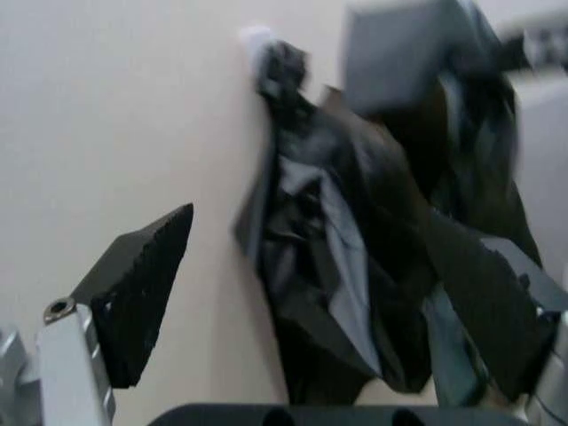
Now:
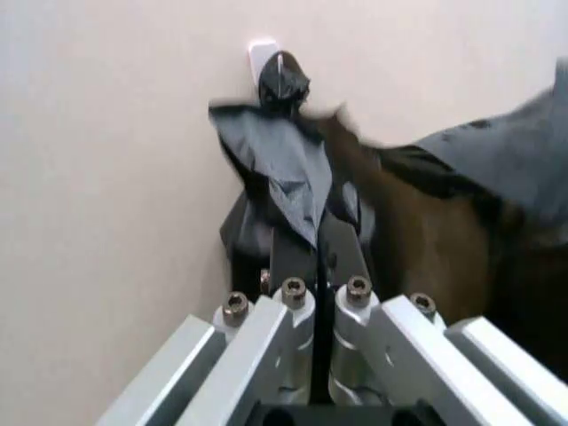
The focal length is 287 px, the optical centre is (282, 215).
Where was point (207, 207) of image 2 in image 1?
[212, 208]
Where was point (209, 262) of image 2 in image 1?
[221, 267]
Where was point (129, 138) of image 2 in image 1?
[120, 147]
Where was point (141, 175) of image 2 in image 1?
[138, 185]
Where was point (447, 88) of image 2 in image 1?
hidden
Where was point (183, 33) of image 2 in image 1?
[166, 29]
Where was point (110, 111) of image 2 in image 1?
[97, 121]
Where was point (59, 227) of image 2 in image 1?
[52, 256]
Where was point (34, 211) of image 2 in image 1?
[23, 243]
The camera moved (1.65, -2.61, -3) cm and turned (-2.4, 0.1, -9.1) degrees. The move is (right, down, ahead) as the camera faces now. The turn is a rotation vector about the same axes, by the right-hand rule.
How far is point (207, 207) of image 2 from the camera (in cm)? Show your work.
Same point in image 1: (212, 208)
Lens distortion: small
Without the rotation = (212, 208) rotated by (2.4, -0.1, 9.1) degrees = (214, 185)
Parallax in y = 185 − 207 = -22 px
Pixels from centre = 185 − 215 = -30 px
Depth = (focal length × move down − pixels from centre × move ahead) / parallax = (287 × (-2.61) − (-30) × (-3)) / (-22) = (-749.07 − 90) / (-22) = -839.07 / (-22) = 38.1 cm
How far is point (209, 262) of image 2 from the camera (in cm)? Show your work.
Same point in image 1: (221, 267)
Lens distortion: small, but non-square pixels can throw off triangulation
Estimated depth ≈ 38.3 cm
